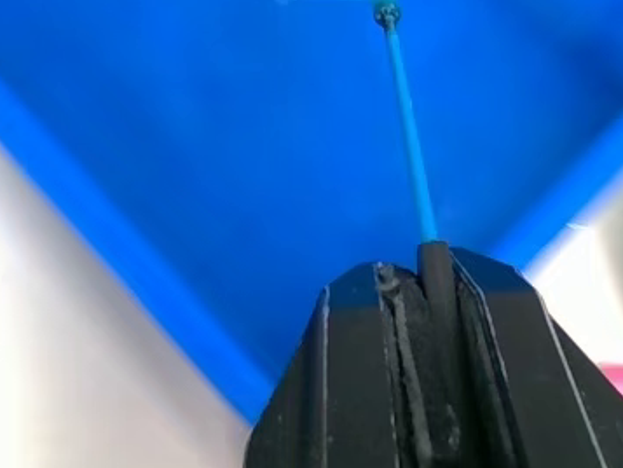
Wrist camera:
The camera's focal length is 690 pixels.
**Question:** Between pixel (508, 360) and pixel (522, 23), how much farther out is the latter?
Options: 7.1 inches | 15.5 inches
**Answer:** 7.1 inches

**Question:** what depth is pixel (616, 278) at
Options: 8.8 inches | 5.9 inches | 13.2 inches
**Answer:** 8.8 inches

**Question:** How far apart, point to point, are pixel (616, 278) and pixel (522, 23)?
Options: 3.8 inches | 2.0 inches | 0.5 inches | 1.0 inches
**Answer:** 3.8 inches

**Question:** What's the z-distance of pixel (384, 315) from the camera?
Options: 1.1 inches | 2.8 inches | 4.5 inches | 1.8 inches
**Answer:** 2.8 inches

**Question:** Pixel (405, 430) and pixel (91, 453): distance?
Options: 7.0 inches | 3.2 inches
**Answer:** 7.0 inches

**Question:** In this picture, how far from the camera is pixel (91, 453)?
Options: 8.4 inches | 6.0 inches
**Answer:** 8.4 inches

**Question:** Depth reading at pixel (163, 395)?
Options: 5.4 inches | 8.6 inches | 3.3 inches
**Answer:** 8.6 inches

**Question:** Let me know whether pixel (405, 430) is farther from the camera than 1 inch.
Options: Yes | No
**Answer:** Yes

